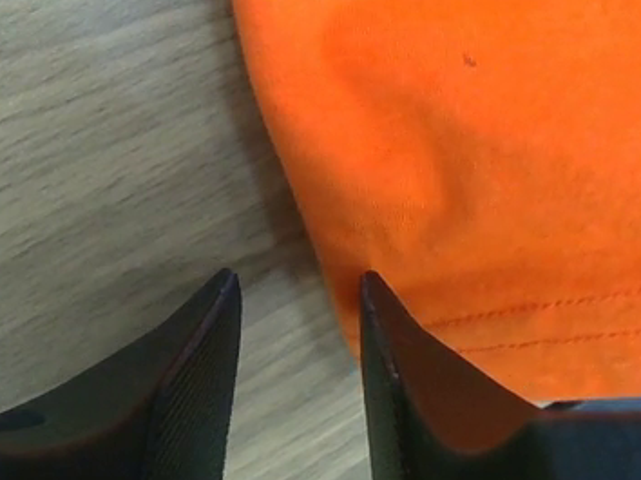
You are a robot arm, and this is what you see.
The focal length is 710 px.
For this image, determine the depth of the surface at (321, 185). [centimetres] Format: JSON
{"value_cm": 14}

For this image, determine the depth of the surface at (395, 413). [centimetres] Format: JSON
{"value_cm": 8}

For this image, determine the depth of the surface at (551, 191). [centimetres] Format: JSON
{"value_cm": 15}

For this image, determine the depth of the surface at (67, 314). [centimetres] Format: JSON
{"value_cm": 14}

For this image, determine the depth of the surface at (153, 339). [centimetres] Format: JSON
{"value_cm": 10}

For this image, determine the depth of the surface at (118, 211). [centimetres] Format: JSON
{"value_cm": 14}

